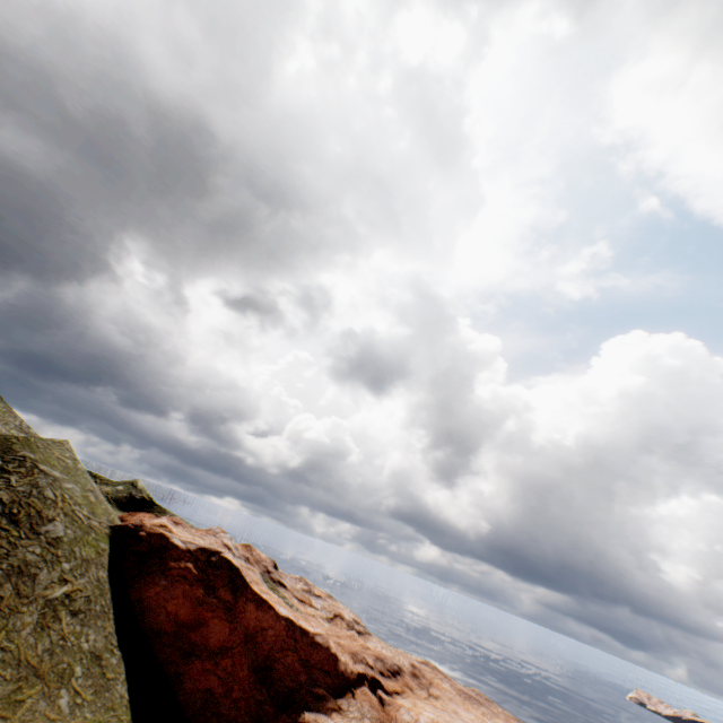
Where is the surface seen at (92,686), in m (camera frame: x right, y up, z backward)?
(-15.26, -18.39, -20.47)

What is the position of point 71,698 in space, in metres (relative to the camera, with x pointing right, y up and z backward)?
(-15.33, -17.84, -19.12)

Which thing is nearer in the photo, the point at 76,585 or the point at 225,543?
the point at 76,585

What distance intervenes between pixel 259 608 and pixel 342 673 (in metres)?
10.5

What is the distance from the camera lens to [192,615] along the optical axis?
28.0 m

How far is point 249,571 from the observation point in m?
39.8

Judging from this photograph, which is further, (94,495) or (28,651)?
(94,495)

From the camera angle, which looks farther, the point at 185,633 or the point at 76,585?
the point at 185,633

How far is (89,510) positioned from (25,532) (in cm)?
584

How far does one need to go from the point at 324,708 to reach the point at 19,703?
69.5 feet

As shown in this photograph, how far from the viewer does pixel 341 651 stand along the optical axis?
34406 mm

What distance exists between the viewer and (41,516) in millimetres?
24906

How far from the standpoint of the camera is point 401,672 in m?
38.5

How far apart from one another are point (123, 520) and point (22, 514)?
37.9ft

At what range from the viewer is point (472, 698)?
42344 millimetres

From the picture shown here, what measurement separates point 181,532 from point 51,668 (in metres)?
16.2

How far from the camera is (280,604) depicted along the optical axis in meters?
32.6

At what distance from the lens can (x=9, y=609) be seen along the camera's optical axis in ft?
64.5

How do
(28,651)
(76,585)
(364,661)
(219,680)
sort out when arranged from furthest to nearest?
(364,661) > (219,680) > (76,585) > (28,651)

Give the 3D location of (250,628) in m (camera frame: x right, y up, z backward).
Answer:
(-8.81, -21.16, -28.62)

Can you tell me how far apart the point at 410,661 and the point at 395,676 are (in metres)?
5.07

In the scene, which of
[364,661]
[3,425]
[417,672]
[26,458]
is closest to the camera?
[26,458]

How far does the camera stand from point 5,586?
20.3 m
